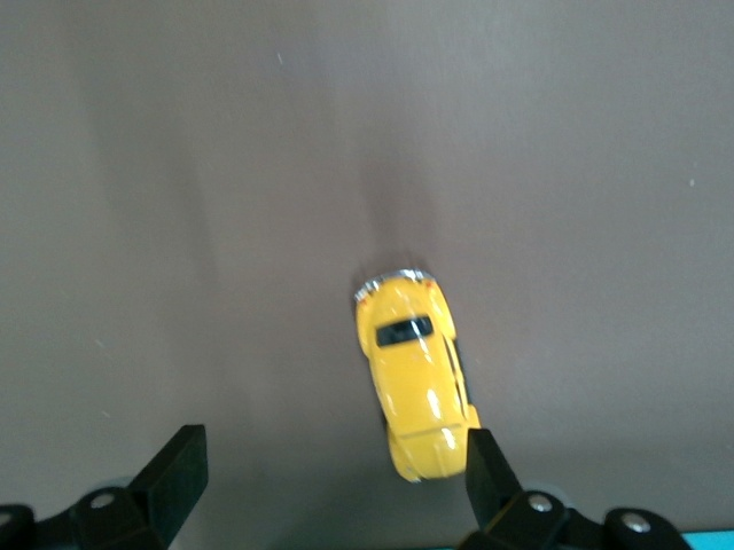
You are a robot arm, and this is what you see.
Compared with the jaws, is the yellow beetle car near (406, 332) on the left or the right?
Right.

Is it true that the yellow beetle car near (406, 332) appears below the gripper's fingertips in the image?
No.

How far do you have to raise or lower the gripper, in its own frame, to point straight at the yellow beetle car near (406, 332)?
2.9 centimetres up.

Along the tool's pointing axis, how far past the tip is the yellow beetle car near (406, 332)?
4.3 centimetres.

